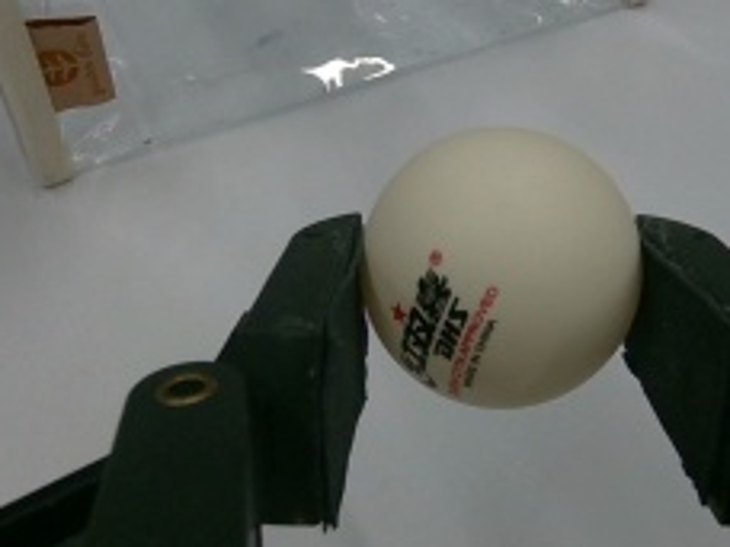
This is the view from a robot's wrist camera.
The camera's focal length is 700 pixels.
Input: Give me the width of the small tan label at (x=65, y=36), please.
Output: 1.7 cm
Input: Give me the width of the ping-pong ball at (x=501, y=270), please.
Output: 3.2 cm
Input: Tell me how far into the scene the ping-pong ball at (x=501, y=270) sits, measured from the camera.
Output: 7.0 cm
